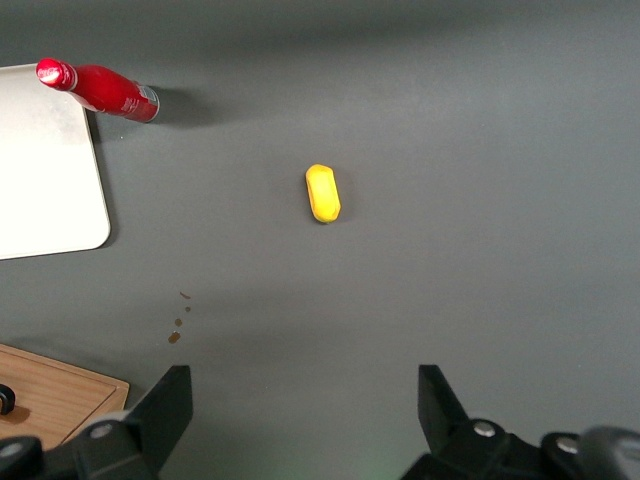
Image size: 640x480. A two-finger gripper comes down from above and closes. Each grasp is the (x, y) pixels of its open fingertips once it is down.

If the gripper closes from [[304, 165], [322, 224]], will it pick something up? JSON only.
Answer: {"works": true}

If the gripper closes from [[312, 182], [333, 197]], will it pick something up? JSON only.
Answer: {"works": false, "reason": "too_narrow"}

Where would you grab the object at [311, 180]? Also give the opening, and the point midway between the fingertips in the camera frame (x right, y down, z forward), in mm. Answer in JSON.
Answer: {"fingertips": [[302, 196], [342, 188]], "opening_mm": 59, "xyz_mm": [-3, -69, 560]}

